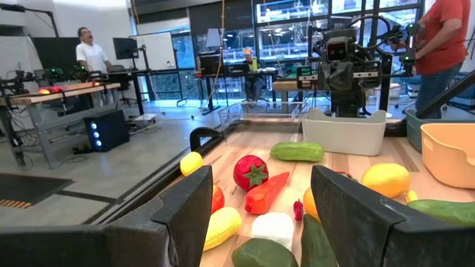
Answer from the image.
Q: If I'm looking through this camera, how far away is the red fruit located at x=251, y=173 in inches? Number only.
A: 16.9
